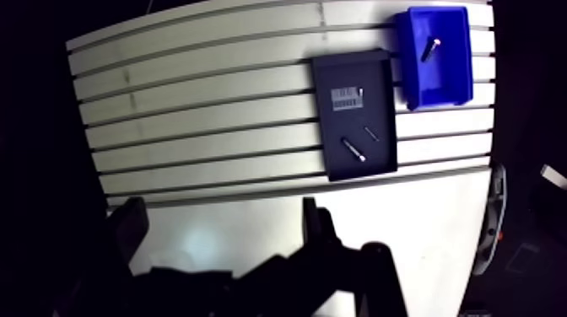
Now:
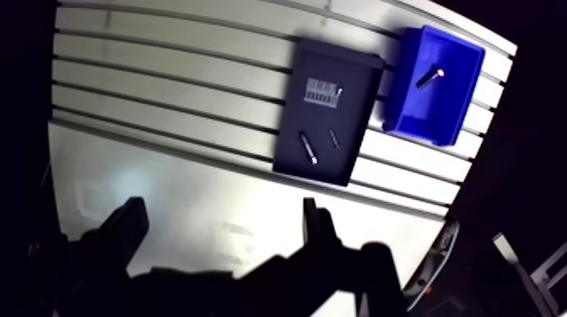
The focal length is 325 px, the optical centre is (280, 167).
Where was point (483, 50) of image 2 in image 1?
[464, 7]
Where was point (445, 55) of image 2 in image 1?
[434, 25]
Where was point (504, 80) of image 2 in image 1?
[492, 25]
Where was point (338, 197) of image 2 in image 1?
[393, 183]
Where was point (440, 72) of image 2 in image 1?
[437, 41]
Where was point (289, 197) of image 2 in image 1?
[352, 199]
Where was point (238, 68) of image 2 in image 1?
[267, 103]
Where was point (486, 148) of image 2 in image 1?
[503, 89]
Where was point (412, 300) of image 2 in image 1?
[489, 252]
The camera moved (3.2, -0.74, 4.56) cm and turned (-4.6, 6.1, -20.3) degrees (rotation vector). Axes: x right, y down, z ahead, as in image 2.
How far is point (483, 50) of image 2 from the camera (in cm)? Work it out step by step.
In image 1: (464, 7)
Lens distortion: too large to triangulate
Depth by eye ≈ 35.8 cm
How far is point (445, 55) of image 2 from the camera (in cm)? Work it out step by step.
In image 1: (434, 25)
Lens distortion: too large to triangulate
Depth by eye ≈ 43.0 cm
